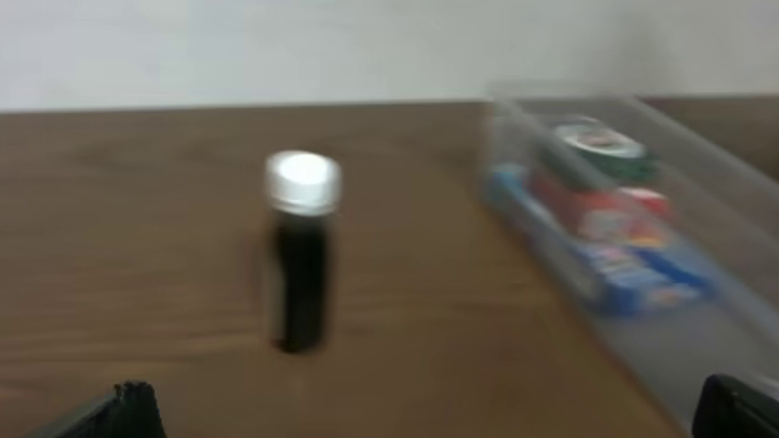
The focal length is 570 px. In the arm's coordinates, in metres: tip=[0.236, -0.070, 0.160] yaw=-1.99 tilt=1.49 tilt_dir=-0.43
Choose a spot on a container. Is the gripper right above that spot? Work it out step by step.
Container: pixel (755, 311)
Spot straight below the gripper: below the image
Error right in the image ≈ 0.182 m
Error up in the image ≈ 0.147 m
Image right, in the arm's axes = (cos(yaw), sin(yaw)) = (cos(-1.99), sin(-1.99)) = (-0.407, -0.913)
Image up, in the arm's axes = (-sin(yaw), cos(yaw)) = (0.913, -0.407)
Move = error right × image right + error up × image up = 0.182 × (-0.407, -0.913) + 0.147 × (0.913, -0.407) = (0.060, -0.226) m
Target = tip + move = (0.236, -0.070) + (0.060, -0.226) = (0.296, -0.296) m
Length of the move = √(0.060² + (-0.226)²) = 0.234 m
Lined up (within 0.02 m)? 0.234 ≥ 0.02, so no
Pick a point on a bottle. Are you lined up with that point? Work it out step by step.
Bottle: pixel (303, 172)
Spot straight below the gripper: below the image
Error right in the image ≈ -0.047 m
Error up in the image ≈ 0.185 m
Image right, in the arm's axes = (cos(yaw), sin(yaw)) = (cos(-1.99), sin(-1.99)) = (-0.407, -0.913)
Image up, in the arm's axes = (-sin(yaw), cos(yaw)) = (0.913, -0.407)
Move = error right × image right + error up × image up = -0.047 × (-0.407, -0.913) + 0.185 × (0.913, -0.407) = (0.188, -0.032) m
Target = tip + move = (0.236, -0.070) + (0.188, -0.032) = (0.424, -0.102) m
Length of the move = √(0.188² + (-0.032)²) = 0.191 m
Lined up (within 0.02 m)? 0.191 ≥ 0.02, so no
